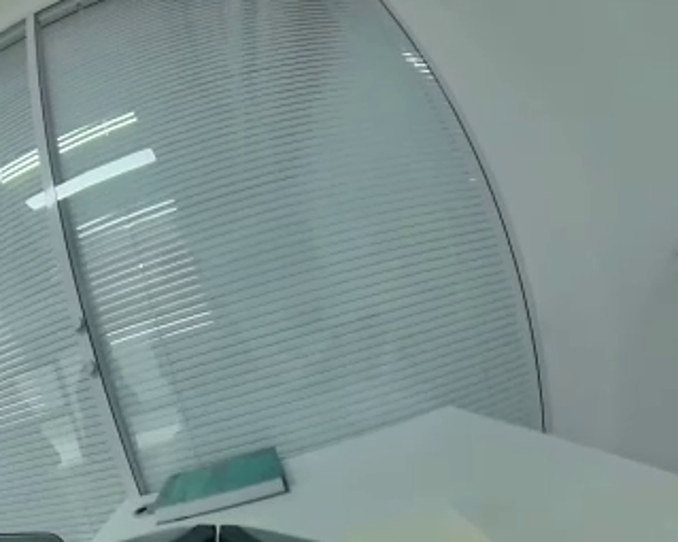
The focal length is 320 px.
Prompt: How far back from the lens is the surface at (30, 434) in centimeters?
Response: 46.3 cm

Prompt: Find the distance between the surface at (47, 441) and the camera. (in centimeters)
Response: 47.5 cm

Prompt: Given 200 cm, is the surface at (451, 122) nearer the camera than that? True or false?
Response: True

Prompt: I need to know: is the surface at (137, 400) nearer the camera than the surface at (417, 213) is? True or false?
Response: True

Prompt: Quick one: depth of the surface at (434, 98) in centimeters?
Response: 95.7 cm

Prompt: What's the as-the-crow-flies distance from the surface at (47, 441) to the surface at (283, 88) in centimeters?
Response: 109.9 cm

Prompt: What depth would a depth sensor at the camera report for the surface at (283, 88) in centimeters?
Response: 84.2 cm

